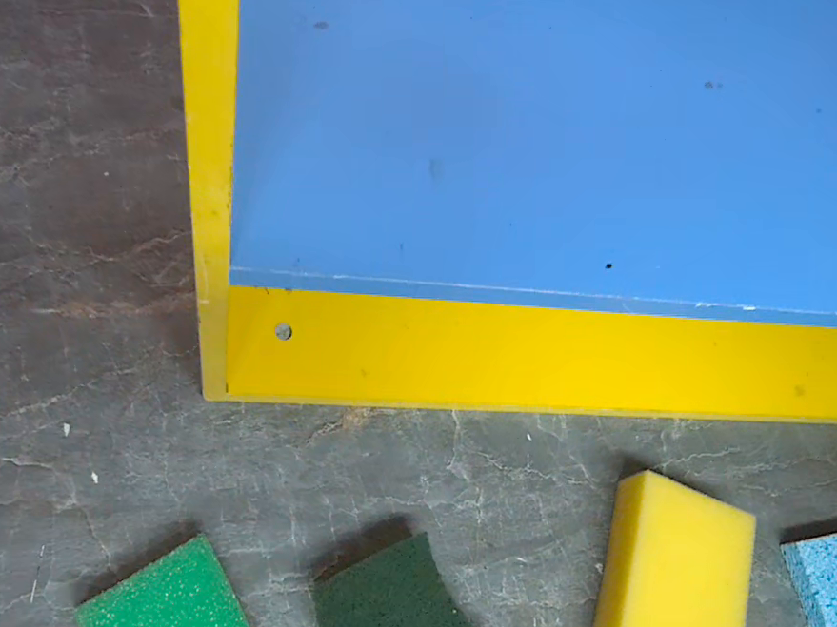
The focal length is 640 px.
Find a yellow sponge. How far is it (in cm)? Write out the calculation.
Location: (678, 562)
Edges: (605, 573), (747, 598)
Size in the image = √((747 - 605)² + (598 - 573)²) = 144 px
Real size ≈ 7.7 cm
Distance from the camera = focal length × real size / size in the image = 640 × 7.7 / 144 = 34.2 cm
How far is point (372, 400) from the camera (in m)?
0.366
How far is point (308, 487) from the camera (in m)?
0.354
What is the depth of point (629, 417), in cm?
40.6
